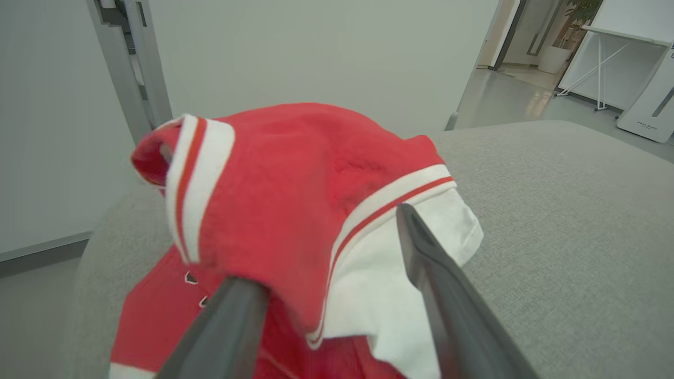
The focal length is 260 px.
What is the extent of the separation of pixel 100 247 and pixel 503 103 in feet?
9.247

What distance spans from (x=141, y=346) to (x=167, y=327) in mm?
16

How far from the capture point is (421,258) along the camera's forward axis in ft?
0.263

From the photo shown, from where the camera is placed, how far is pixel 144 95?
45.8 centimetres

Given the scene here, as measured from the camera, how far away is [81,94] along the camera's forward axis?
407 mm

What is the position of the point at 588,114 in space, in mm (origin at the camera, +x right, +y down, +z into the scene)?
(2458, -743, 2415)

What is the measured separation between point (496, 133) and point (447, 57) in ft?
1.444

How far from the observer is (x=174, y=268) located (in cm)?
17.5

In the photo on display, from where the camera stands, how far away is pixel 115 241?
0.739 ft

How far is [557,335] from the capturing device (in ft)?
0.579

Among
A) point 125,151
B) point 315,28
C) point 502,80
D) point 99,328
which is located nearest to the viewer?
point 99,328

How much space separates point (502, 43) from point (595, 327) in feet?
13.062

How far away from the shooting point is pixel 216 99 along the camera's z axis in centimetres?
52.6

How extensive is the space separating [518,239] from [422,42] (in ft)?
2.178

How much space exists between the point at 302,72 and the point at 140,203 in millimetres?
449

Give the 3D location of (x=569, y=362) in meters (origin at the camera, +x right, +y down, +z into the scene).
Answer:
(0.154, 0.115, 0.163)

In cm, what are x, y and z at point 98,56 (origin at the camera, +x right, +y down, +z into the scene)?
(-38.5, -21.6, 39.4)

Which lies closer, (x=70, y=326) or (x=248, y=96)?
(x=70, y=326)

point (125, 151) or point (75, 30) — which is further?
point (125, 151)

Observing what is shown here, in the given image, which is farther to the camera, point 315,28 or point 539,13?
point 539,13

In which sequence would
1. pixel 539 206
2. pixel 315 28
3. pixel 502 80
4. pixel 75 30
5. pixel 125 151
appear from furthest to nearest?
pixel 502 80 > pixel 315 28 > pixel 125 151 > pixel 75 30 > pixel 539 206

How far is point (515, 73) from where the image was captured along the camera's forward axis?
134.99 inches

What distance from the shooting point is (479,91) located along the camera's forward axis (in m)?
2.573
